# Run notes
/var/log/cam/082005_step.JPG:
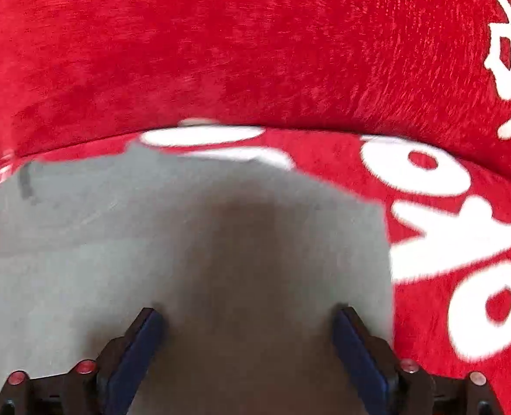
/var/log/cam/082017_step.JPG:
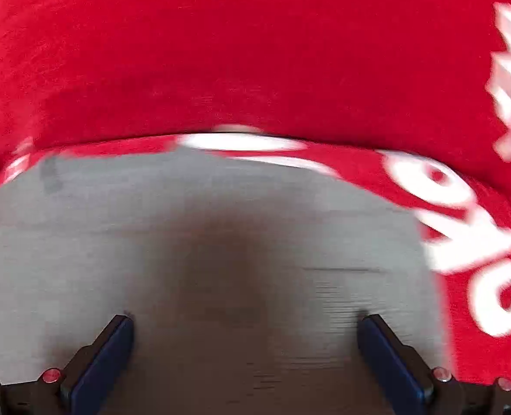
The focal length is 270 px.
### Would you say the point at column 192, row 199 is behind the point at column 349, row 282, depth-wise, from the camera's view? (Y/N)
Y.

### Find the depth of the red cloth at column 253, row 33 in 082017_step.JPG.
Maybe 14.7 cm.

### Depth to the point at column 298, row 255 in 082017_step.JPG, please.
It's about 14.7 cm away.

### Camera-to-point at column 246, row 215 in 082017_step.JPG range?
Around 16.5 cm.

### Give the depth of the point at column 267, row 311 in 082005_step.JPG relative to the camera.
11.5 cm from the camera.

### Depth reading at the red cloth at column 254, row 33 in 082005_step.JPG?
The red cloth at column 254, row 33 in 082005_step.JPG sits about 15.1 cm away.

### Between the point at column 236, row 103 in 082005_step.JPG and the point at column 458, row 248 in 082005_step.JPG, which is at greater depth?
The point at column 236, row 103 in 082005_step.JPG is the more distant one.

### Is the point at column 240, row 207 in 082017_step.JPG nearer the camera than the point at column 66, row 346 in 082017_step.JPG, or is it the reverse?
the point at column 66, row 346 in 082017_step.JPG

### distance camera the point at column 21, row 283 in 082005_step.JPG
It's roughly 11.9 cm from the lens.

